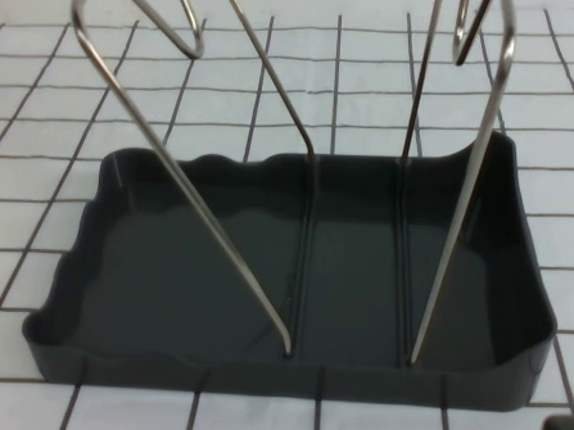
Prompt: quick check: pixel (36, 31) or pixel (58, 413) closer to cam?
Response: pixel (58, 413)

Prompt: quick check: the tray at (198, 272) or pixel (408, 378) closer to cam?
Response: pixel (408, 378)

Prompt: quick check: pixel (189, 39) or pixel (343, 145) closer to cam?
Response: pixel (343, 145)

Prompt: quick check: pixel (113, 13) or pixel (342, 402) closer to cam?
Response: pixel (342, 402)

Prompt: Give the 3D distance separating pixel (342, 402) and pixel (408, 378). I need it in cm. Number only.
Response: 3.1

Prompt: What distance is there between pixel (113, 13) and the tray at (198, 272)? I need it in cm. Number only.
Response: 27.9

